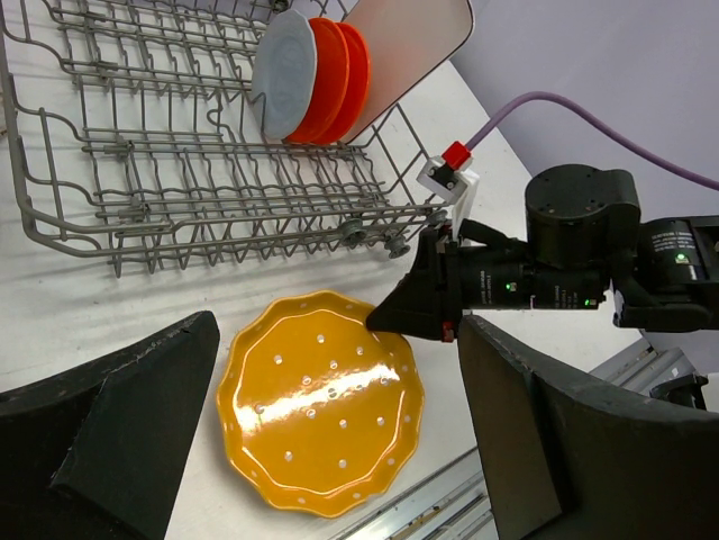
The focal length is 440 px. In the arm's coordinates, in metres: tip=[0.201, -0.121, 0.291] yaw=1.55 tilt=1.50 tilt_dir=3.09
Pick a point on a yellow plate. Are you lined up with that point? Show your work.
Yellow plate: pixel (320, 394)
Going straight down, the gripper lands at: (193, 469)
Offset right in the image ≈ 0.100 m
Offset up in the image ≈ 0.072 m
Image right, in the arm's axes = (cos(yaw), sin(yaw)) = (cos(1.55), sin(1.55)) = (0.021, 1.000)
Image up, in the arm's axes = (-sin(yaw), cos(yaw)) = (-1.000, 0.021)
Move = offset right × image right + offset up × image up = 0.100 × (0.021, 1.000) + 0.072 × (-1.000, 0.021) = (-0.070, 0.102) m
Goal = tip + move = (0.201, -0.121) + (-0.070, 0.102) = (0.131, -0.019) m
Length of the move = √((-0.070)² + 0.102²) = 0.124 m
Lined up (within 0.02 m)? 0.124 ≥ 0.02, so no
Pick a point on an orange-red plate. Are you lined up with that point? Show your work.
Orange-red plate: pixel (333, 55)
Going straight down, the gripper lands at: (193, 469)
Offset right in the image ≈ 0.044 m
Offset up in the image ≈ 0.424 m
Image right, in the arm's axes = (cos(yaw), sin(yaw)) = (cos(1.55), sin(1.55)) = (0.021, 1.000)
Image up, in the arm's axes = (-sin(yaw), cos(yaw)) = (-1.000, 0.021)
Move = offset right × image right + offset up × image up = 0.044 × (0.021, 1.000) + 0.424 × (-1.000, 0.021) = (-0.423, 0.053) m
Goal = tip + move = (0.201, -0.121) + (-0.423, 0.053) = (-0.222, -0.068) m
Length of the move = √((-0.423)² + 0.053²) = 0.426 m
Lined up (within 0.02 m)? 0.426 ≥ 0.02, so no
